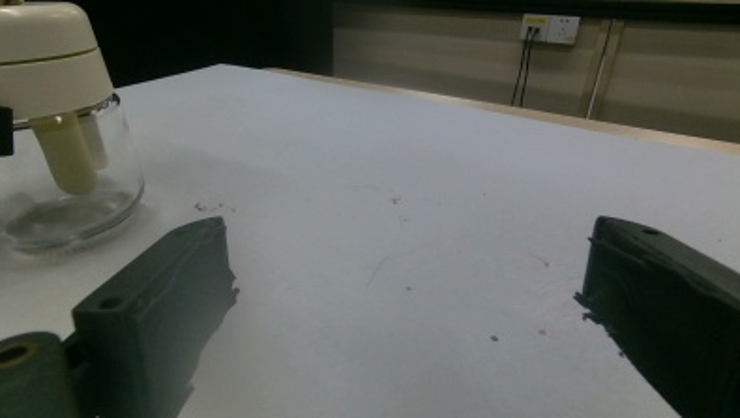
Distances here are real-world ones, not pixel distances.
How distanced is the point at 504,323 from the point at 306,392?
0.300ft

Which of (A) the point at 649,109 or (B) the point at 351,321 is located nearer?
(B) the point at 351,321

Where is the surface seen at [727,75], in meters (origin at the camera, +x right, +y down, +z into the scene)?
(1.010, -0.376, 1.145)

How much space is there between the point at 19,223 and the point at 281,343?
0.514ft

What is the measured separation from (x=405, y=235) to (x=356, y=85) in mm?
437

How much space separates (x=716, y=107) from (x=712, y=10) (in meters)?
0.27

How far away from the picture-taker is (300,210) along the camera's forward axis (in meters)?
0.27

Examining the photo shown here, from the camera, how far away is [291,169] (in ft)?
1.05

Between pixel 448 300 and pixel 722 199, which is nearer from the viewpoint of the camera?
pixel 448 300

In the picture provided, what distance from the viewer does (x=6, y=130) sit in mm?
185

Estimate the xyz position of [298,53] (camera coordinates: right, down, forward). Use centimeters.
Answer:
(-24.9, -54.5, 142.1)

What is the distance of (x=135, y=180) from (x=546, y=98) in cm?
144.3

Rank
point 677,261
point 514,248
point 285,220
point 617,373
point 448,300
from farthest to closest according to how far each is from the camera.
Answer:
point 285,220 → point 514,248 → point 448,300 → point 617,373 → point 677,261

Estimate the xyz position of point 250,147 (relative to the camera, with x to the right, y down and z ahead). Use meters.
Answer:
(-0.106, -0.055, 0.359)

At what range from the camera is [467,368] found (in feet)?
0.54

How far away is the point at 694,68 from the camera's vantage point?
117.8cm

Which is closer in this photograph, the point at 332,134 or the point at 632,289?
the point at 632,289

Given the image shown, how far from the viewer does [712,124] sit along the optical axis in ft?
3.95

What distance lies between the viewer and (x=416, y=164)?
1.075 feet

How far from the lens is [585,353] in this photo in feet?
0.56

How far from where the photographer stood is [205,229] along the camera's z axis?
3.24 inches

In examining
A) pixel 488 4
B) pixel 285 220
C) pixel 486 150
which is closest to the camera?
pixel 285 220

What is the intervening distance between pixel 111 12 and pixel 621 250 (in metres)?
1.03
